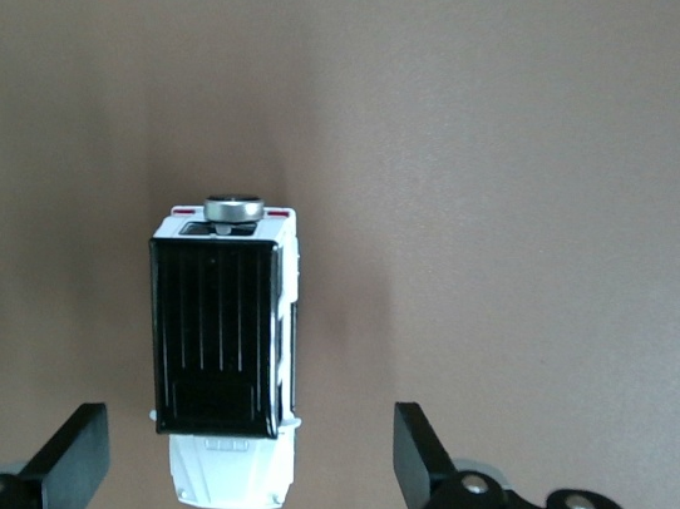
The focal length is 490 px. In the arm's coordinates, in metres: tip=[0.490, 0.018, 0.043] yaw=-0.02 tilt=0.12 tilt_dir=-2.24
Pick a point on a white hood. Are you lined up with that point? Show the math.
White hood: at (228, 474)
Spot straight below the gripper: (251, 412)
Error right in the picture ≈ -0.009 m
Error up in the picture ≈ -0.026 m
Picture right, in the arm's axes = (cos(yaw), sin(yaw)) = (cos(-0.02), sin(-0.02)) = (1.000, -0.020)
Picture up, in the arm's axes = (-sin(yaw), cos(yaw)) = (0.020, 1.000)
Move = error right × picture right + error up × picture up = -0.009 × (1.000, -0.020) + (-0.026) × (0.020, 1.000) = (-0.010, -0.026) m
Target = tip + move = (0.490, 0.018) + (-0.010, -0.026) = (0.480, -0.008) m
Distance to move = √((-0.010)² + (-0.026)²) = 0.028 m
Lined up (within 0.02 m)? 0.028 ≥ 0.02, so no
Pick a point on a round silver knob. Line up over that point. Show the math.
Round silver knob: at (233, 211)
Spot straight below the gripper: (251, 412)
Error right in the picture ≈ -0.005 m
Error up in the picture ≈ 0.067 m
Picture right, in the arm's axes = (cos(yaw), sin(yaw)) = (cos(-0.02), sin(-0.02)) = (1.000, -0.020)
Picture up, in the arm's axes = (-sin(yaw), cos(yaw)) = (0.020, 1.000)
Move = error right × picture right + error up × picture up = -0.005 × (1.000, -0.020) + 0.067 × (0.020, 1.000) = (-0.004, 0.067) m
Target = tip + move = (0.490, 0.018) + (-0.004, 0.067) = (0.486, 0.085) m
Distance to move = √((-0.004)² + 0.067²) = 0.067 m
Lined up already (within 0.02 m)? 0.067 ≥ 0.02, so no
